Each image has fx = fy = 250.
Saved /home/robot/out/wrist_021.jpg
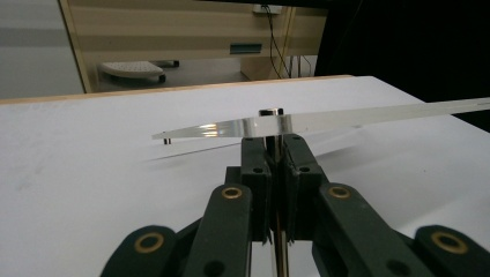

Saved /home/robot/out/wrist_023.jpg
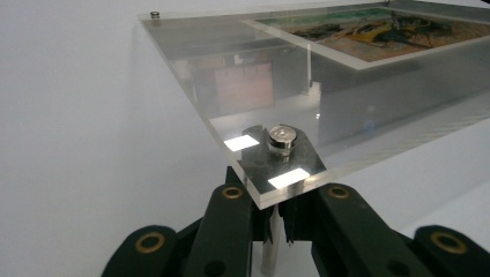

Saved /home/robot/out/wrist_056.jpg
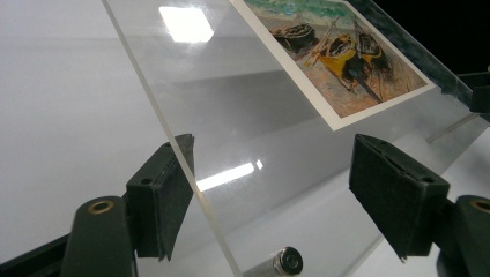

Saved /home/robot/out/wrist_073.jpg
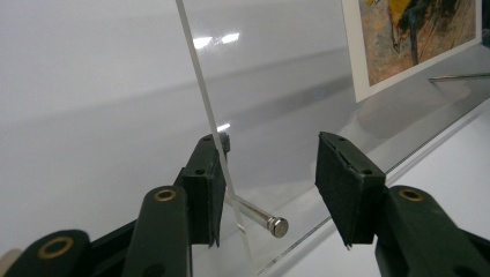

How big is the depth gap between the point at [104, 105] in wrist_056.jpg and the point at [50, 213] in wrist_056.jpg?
About 51 millimetres
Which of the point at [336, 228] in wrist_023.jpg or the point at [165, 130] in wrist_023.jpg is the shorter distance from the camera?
The point at [336, 228] in wrist_023.jpg
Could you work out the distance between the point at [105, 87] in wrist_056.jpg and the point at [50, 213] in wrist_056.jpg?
About 96 millimetres
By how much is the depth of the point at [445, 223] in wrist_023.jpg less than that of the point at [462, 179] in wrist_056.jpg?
151 millimetres
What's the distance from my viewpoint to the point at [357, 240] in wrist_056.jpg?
About 168 millimetres
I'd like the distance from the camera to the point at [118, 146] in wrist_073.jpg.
About 155 millimetres
